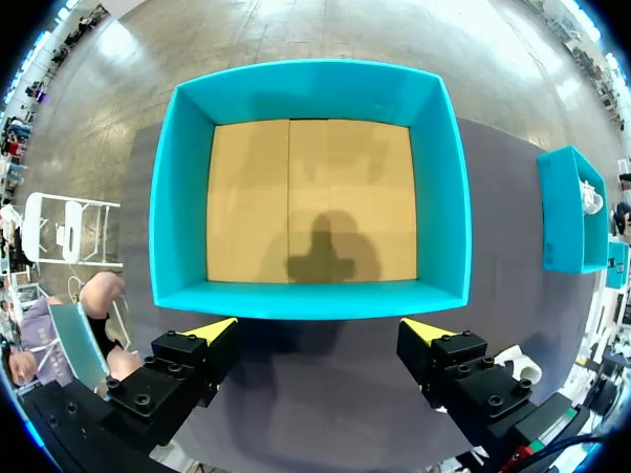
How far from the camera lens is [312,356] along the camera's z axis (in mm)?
345

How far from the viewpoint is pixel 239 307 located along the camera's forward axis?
21.6 cm

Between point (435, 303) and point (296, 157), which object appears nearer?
point (435, 303)

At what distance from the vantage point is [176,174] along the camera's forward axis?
0.843ft

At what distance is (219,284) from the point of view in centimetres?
32.6

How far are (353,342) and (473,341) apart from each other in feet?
1.033

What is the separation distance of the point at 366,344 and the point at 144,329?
475mm

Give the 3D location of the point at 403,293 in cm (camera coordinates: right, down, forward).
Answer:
(11.3, 7.3, 26.4)

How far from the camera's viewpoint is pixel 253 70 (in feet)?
0.729

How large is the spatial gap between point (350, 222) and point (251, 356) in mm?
292

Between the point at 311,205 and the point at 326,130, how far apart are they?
5.21 inches

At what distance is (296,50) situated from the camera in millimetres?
992

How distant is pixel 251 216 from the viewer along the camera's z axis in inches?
13.60

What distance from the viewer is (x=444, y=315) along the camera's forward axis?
1.118ft

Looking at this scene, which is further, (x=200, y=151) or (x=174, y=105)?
(x=200, y=151)

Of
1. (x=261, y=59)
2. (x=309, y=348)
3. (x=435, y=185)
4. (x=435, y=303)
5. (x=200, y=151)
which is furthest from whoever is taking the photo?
(x=261, y=59)

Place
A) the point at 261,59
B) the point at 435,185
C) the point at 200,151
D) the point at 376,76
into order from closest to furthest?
the point at 376,76
the point at 435,185
the point at 200,151
the point at 261,59

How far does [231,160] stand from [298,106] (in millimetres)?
145

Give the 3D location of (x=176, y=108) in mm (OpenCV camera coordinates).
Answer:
(-194, -178, 226)

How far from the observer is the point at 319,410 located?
343 mm

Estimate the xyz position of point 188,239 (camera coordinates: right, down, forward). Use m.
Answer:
(-0.191, 0.004, 0.294)

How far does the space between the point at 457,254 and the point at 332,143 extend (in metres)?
0.255
